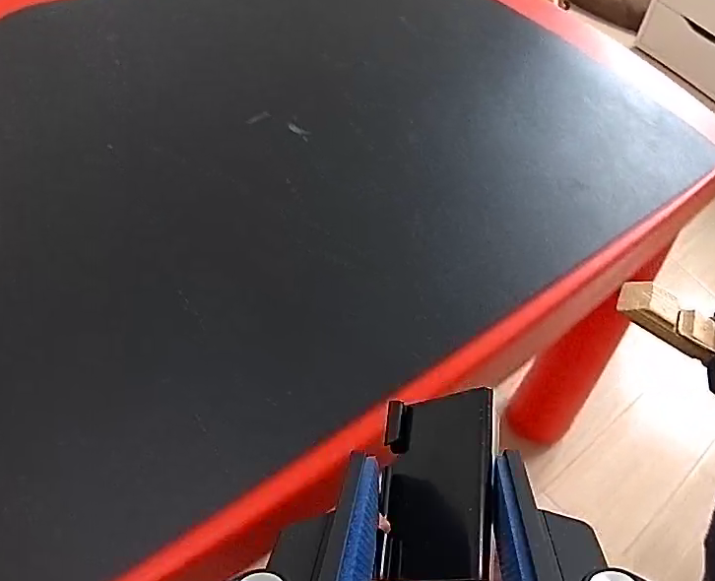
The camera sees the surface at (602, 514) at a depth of 67.3 cm.
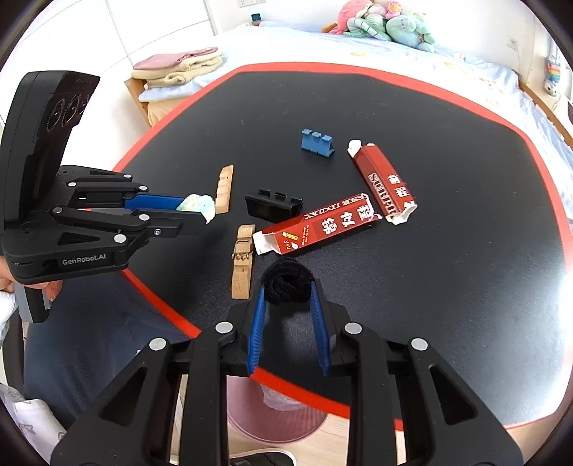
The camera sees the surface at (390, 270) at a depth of 13.9 cm.
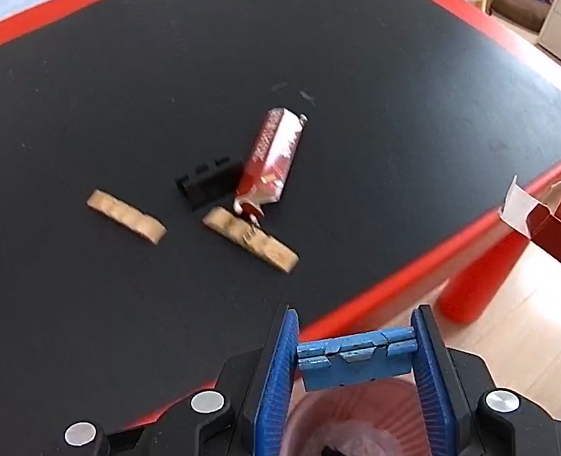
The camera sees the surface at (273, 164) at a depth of 26.5 cm.
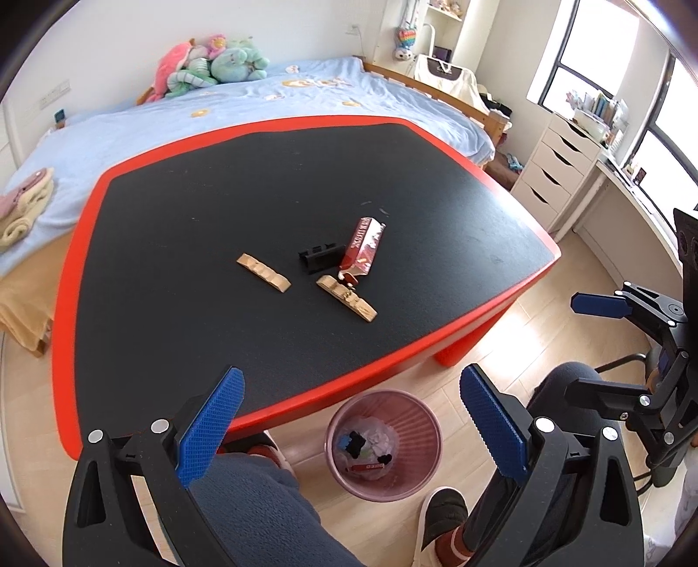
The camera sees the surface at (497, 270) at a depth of 29.5 cm.
